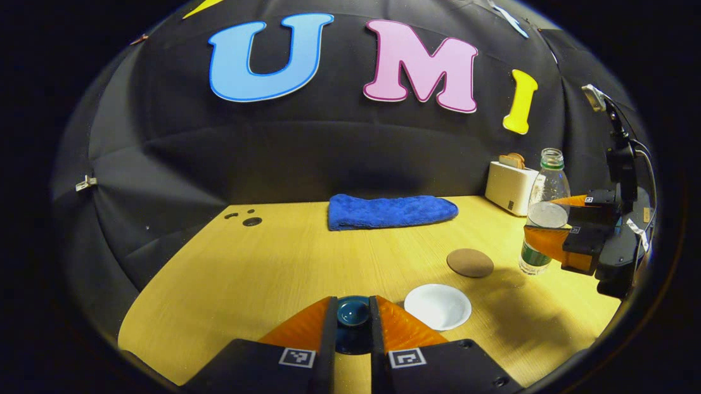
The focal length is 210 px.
depth from camera for the dark blue teacup lid @ (353, 310)
(Unit: centimeters) Answer: 12 centimeters.
Which lies at the greater depth: the open white teacup @ (437, 305) or the pale wooden table @ (260, 265)? Answer: The pale wooden table.
What's the camera depth reading for the round brown coaster @ (471, 263)? (Unit: centimeters) Answer: 32 centimeters.
Camera distance of point (471, 177)? (Unit: centimeters) Answer: 66 centimeters.
What depth would a depth sensor at the camera report for point (478, 115)? (Unit: centimeters) Answer: 53 centimeters.
